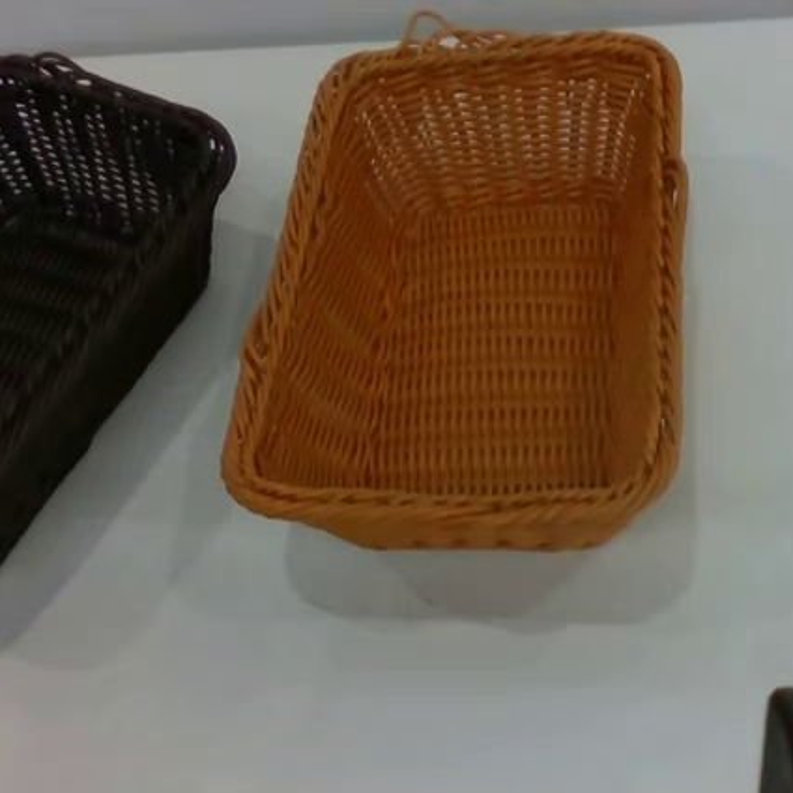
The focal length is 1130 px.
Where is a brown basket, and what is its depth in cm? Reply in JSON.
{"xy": [470, 302], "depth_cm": 59.5}
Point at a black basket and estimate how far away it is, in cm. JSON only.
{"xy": [40, 320], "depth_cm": 63.4}
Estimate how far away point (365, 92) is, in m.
0.582
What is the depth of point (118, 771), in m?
0.495
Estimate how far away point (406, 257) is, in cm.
61.6
